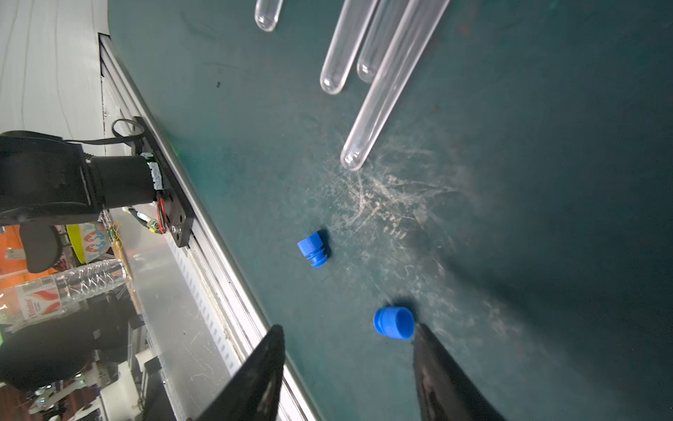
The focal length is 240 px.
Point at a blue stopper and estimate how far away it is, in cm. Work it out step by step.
Position in the image: (312, 247)
Opposite edges: (306, 237), (322, 264)
Size in the image = √((322 - 306)² + (264 - 237)²) = 31 px
Real size ≈ 2.0 cm
Depth = focal length × real size / size in the image = 240 × 2.0 / 31 = 15.5 cm
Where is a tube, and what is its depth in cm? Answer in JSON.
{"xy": [421, 16], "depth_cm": 10.7}
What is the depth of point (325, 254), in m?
0.168
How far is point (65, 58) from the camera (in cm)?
40.3
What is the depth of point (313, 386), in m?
0.202
